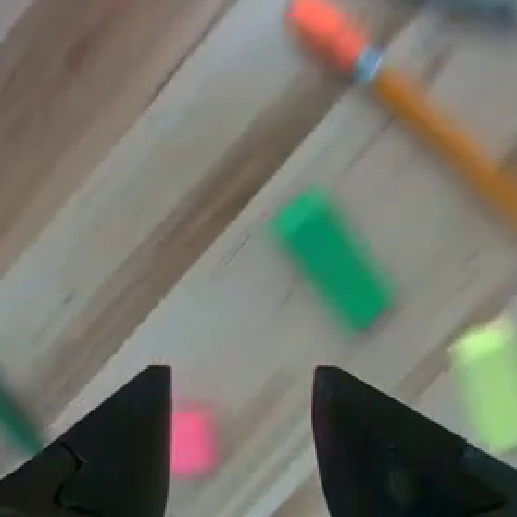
### After turning the printed photo 360 degrees, which side of the green eraser at x=330, y=252 is the red eraser at x=195, y=443 on, left or right?
Left

### To slide the green eraser at x=330, y=252 horizontally in the image until it touches the red eraser at x=195, y=443, which way does the green eraser at x=330, y=252 move, left or right?
Left

